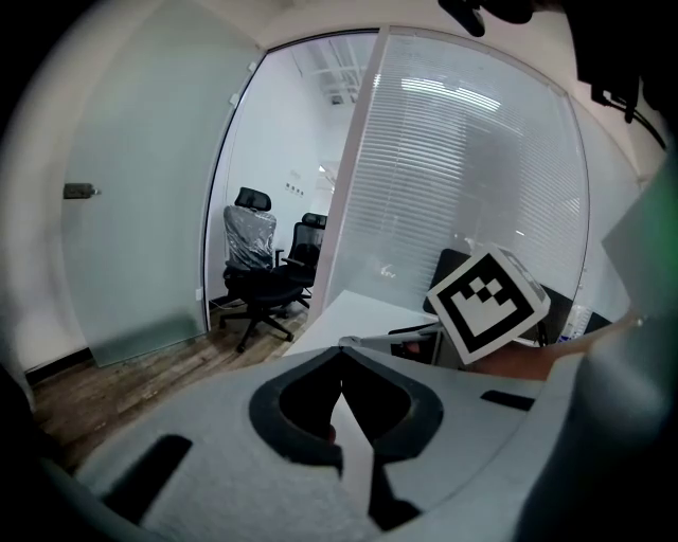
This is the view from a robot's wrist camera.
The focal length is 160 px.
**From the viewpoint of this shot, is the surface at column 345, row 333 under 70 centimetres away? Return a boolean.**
True

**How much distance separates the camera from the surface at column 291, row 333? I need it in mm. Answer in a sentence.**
The surface at column 291, row 333 lies at roughly 1329 millimetres from the camera.

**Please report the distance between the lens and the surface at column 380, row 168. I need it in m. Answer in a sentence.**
The z-distance from the camera to the surface at column 380, row 168 is 0.536 metres.

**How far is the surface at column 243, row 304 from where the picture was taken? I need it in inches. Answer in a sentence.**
The distance between the lens and the surface at column 243, row 304 is 63.0 inches.

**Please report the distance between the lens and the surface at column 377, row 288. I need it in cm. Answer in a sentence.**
From the lens, the surface at column 377, row 288 is about 59.7 centimetres away.

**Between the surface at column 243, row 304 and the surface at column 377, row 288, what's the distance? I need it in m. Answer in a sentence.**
Between the surface at column 243, row 304 and the surface at column 377, row 288, the distance is 1.599 metres.

